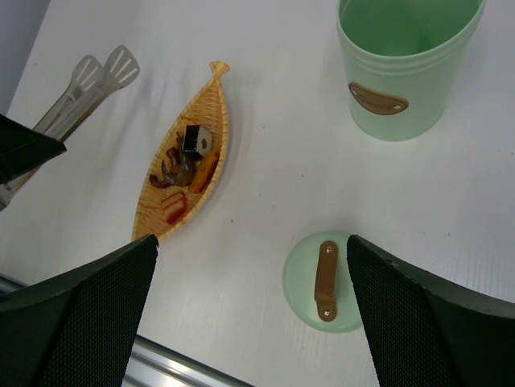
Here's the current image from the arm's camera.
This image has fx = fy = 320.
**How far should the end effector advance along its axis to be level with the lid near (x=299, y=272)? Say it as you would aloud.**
eight centimetres

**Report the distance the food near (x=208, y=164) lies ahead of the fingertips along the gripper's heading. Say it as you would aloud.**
twenty-one centimetres

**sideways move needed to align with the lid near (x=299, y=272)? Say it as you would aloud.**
right five centimetres

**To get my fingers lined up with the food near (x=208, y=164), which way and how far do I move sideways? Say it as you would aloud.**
left six centimetres

